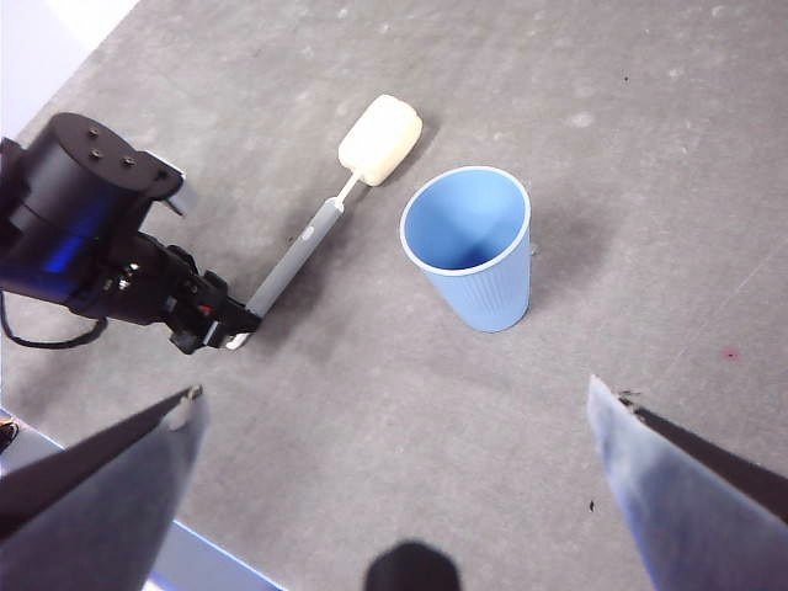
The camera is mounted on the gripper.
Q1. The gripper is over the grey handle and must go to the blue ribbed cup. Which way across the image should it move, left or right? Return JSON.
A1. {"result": "right"}

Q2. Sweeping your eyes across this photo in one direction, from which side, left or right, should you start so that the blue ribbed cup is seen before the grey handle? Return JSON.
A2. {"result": "right"}

